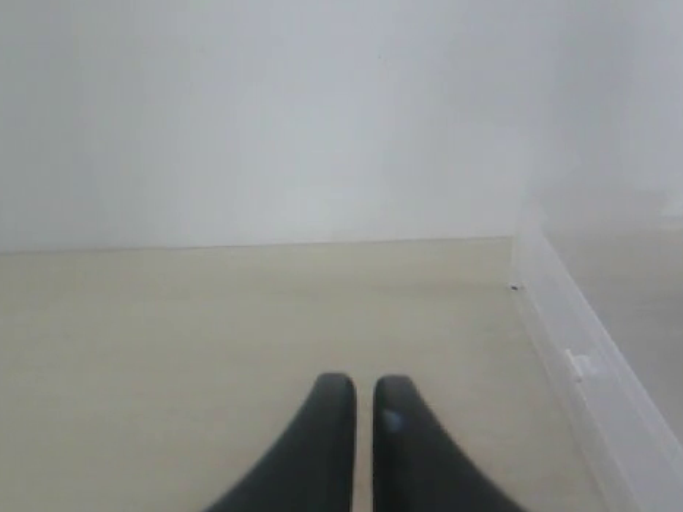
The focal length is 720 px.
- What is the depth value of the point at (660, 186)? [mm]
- About 476 mm from the camera.
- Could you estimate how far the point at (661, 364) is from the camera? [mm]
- Depth: 359 mm.
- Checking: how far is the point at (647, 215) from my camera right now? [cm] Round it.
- Approximately 49 cm.
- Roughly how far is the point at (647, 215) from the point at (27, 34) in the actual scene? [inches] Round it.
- Looks like 16 in.
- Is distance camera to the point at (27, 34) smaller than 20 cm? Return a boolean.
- false
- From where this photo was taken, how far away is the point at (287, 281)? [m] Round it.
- I'd say 0.45 m.
